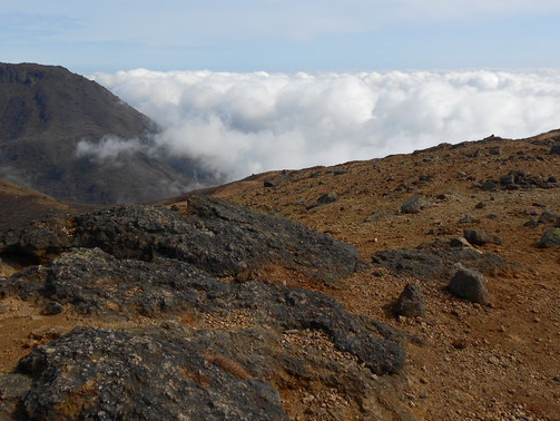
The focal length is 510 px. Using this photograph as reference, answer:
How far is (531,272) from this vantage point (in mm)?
13739

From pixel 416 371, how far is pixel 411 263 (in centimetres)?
440

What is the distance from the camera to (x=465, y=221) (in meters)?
18.4

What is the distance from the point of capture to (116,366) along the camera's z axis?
21.0 ft

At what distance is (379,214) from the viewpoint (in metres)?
20.7

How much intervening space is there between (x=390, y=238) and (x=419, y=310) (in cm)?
632

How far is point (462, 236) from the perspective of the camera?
52.5 feet

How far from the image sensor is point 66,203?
61.8 m

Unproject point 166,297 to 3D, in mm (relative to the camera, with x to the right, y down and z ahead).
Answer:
(-2004, 1540, 9100)

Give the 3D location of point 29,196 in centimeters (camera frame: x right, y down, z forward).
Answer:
(-2856, -161, 5849)

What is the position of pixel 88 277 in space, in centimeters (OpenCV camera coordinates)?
(-342, 120, 920)

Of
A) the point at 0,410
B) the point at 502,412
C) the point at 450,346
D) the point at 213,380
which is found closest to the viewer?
the point at 0,410

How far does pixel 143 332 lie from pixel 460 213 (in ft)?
50.0

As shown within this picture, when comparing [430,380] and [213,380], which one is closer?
[213,380]

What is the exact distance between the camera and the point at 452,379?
9.09 m

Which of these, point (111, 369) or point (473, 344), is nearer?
point (111, 369)

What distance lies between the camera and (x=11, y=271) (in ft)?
33.8

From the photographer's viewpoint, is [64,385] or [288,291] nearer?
[64,385]

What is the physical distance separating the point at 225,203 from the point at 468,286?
624 centimetres

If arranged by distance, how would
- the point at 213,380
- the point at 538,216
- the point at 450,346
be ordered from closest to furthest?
the point at 213,380, the point at 450,346, the point at 538,216

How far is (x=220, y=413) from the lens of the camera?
640 cm

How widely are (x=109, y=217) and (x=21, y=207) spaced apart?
4986 centimetres

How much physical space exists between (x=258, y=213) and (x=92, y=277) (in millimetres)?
5233
